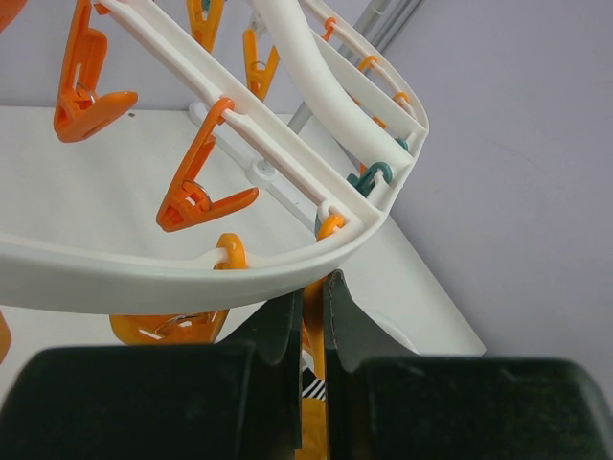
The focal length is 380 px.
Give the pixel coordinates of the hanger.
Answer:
(191, 272)

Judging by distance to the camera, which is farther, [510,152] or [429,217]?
[429,217]

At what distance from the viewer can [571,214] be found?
66.7cm

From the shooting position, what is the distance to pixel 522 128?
2.280 feet

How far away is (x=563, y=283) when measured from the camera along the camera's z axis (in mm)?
699

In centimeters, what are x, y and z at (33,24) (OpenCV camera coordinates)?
(-35.0, -25.9, 46.6)

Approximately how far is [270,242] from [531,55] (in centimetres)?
57.2

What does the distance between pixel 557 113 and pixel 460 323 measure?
17.70 inches

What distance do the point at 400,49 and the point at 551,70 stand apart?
0.311 m

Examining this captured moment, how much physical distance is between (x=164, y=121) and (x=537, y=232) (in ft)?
2.389

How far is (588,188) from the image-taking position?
0.641 meters

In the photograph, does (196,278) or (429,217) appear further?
(429,217)

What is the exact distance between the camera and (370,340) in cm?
8.0

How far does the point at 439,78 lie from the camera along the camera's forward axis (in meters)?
0.784

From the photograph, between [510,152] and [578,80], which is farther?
[510,152]

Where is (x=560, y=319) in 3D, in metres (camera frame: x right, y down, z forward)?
(0.481, 0.172, 0.714)

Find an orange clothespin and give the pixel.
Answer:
(317, 349)

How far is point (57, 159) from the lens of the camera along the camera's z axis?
0.518 meters

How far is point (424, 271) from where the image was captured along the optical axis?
844 millimetres
